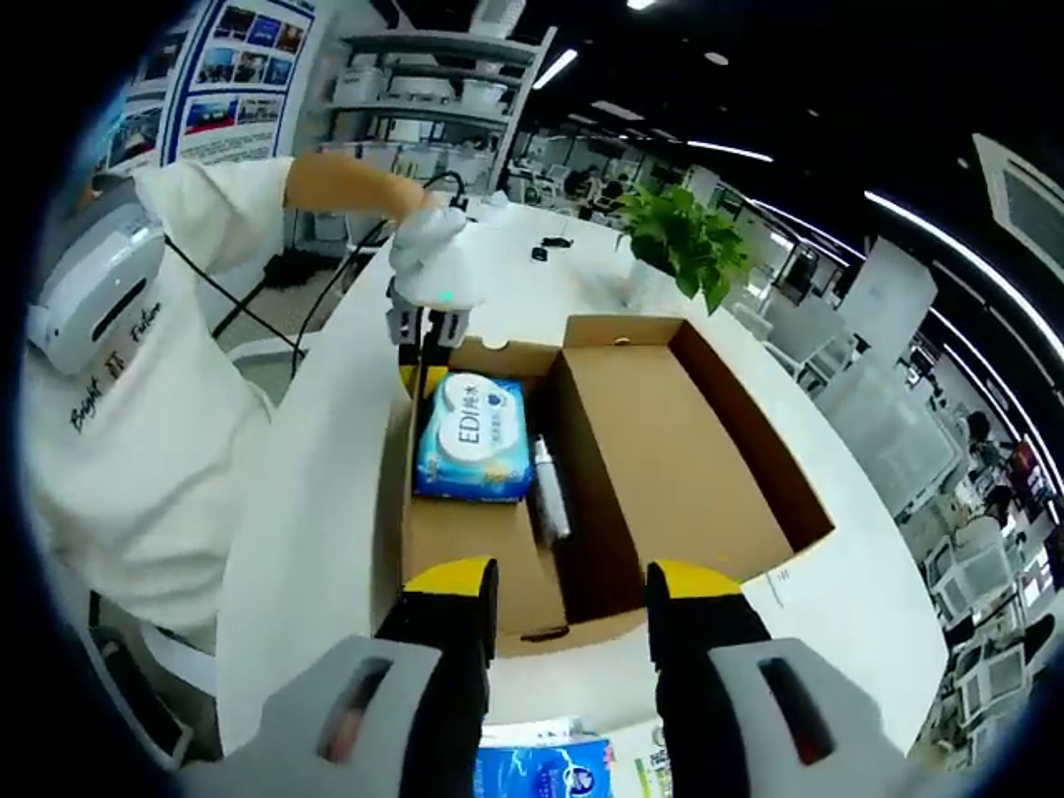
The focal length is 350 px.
| the blue soft tissue pack at pixel (474, 458) span across | 95mm |
| nearest pick (the blue soft tissue pack at pixel (474, 458), the green plant) | the blue soft tissue pack |
